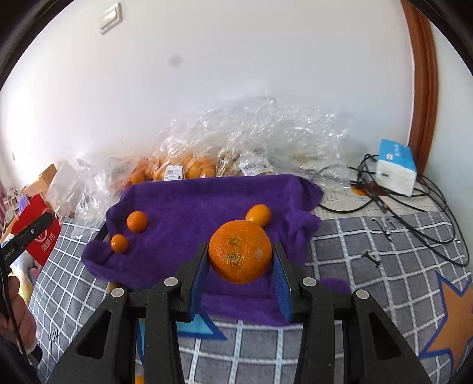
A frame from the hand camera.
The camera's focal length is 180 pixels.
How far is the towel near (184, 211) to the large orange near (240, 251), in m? 0.229 m
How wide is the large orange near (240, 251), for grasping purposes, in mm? 37 mm
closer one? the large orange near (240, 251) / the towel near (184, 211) the large orange
